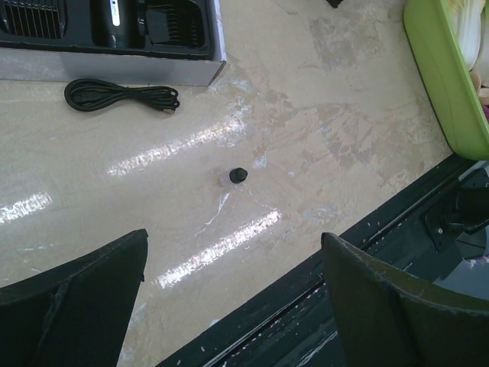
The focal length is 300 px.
Q1. I want to know the distance between the gripper fingertips and the box at [21, 64]. Answer in centimetres.
A1. 25.6 centimeters

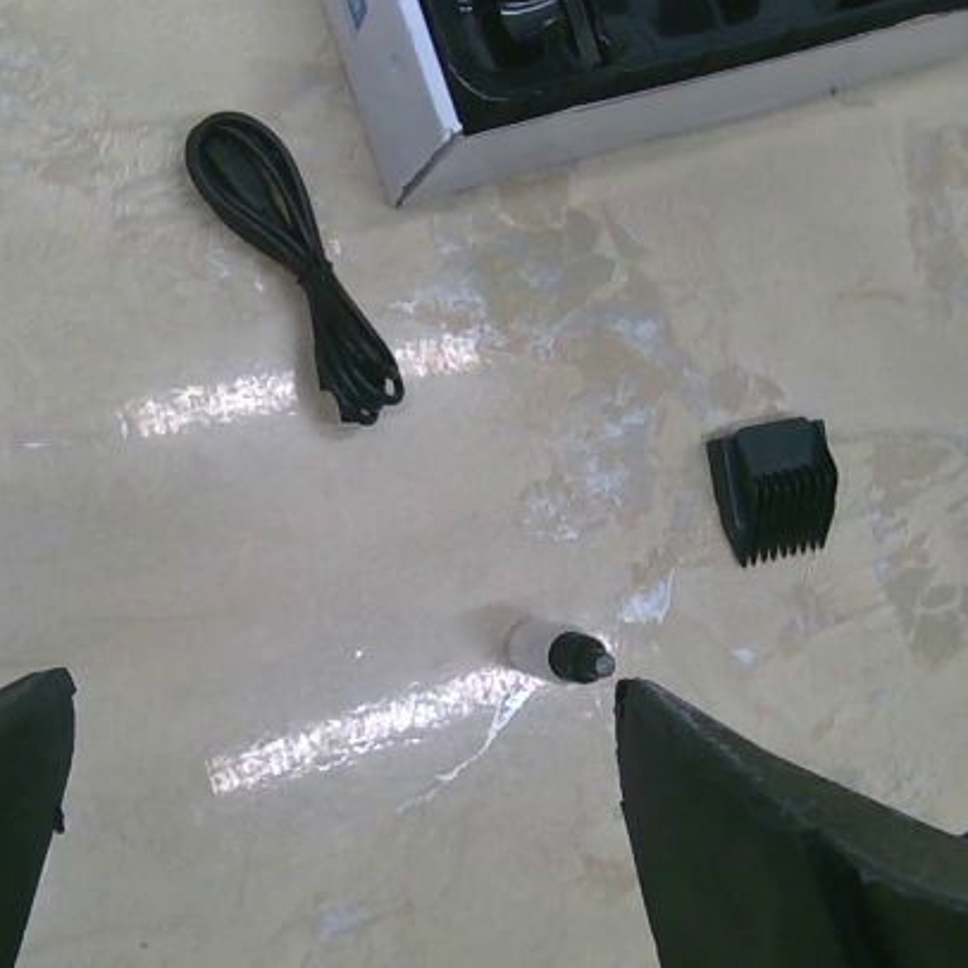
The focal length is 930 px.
Q2. I want to know the distance between the gripper fingertips and the white box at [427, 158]. Answer in centimetres.
A2. 19.6 centimeters

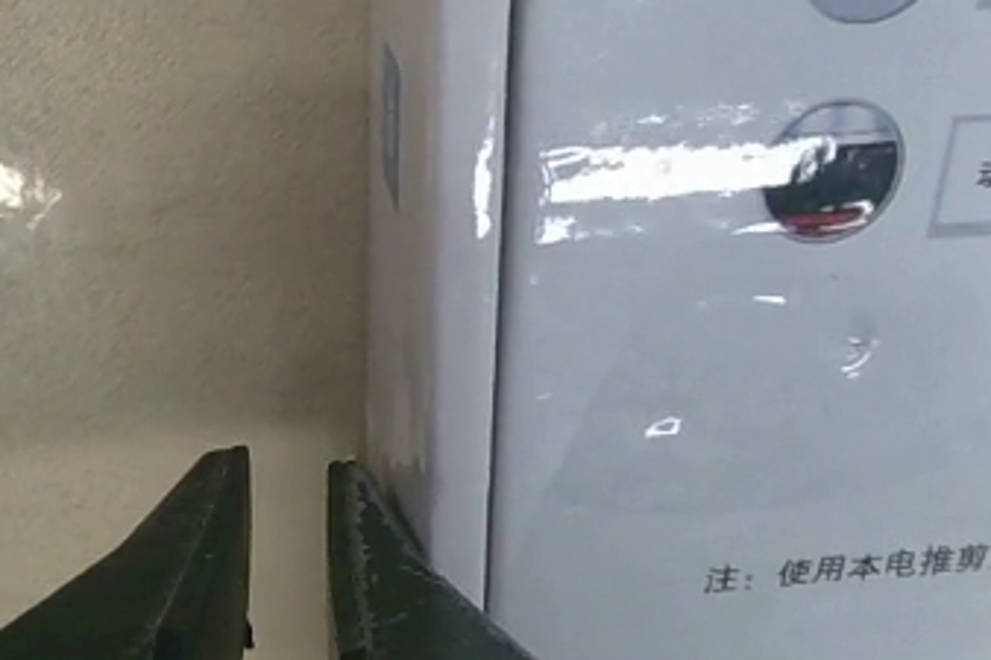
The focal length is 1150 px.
Q3. I want to know the distance between the gripper fingertips and the white box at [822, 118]. Answer in centimetres.
A3. 8.0 centimeters

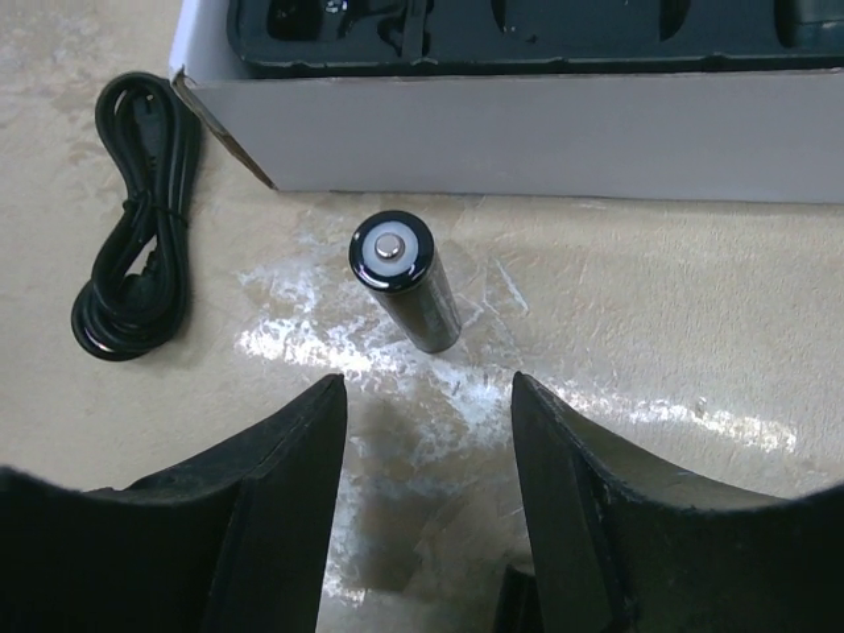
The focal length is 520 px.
Q4. I want to know the distance between the gripper fingertips and the white box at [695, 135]. Answer in centimetres.
A4. 9.9 centimeters

